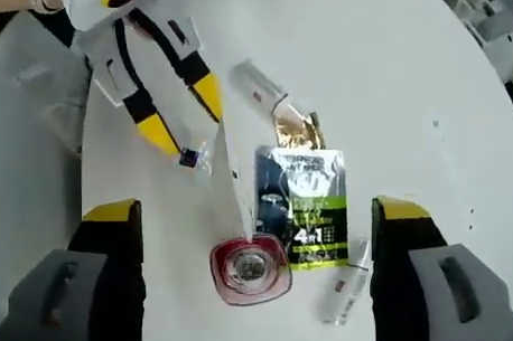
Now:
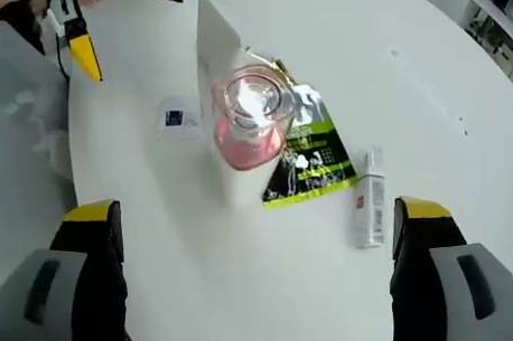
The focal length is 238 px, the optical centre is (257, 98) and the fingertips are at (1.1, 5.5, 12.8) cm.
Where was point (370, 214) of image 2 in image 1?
[344, 300]
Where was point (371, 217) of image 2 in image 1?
[343, 303]
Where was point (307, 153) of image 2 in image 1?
[310, 228]
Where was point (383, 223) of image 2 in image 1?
[351, 309]
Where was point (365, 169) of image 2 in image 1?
[357, 259]
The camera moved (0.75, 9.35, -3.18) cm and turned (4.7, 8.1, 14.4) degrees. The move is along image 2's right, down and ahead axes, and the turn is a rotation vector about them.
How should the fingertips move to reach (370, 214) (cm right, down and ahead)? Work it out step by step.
In image 1: (344, 300)
Lens distortion: too large to triangulate
Depth by eye ~ 20.8 cm
Right of the camera ~ 12.0 cm
Down from the camera ~ 12.3 cm
Offset = (right, down, depth) - fingertips = (12.0, 12.3, 20.8) - (1.1, 5.5, 12.8) = (10.9, 6.8, 8.0) cm
Between the fingers? no
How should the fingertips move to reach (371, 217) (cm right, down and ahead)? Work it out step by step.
In image 1: (343, 303)
Lens distortion: too large to triangulate
Depth by eye ~ 20.6 cm
Right of the camera ~ 12.0 cm
Down from the camera ~ 12.6 cm
Offset = (right, down, depth) - fingertips = (12.0, 12.6, 20.6) - (1.1, 5.5, 12.8) = (10.9, 7.1, 7.8) cm
Between the fingers? no
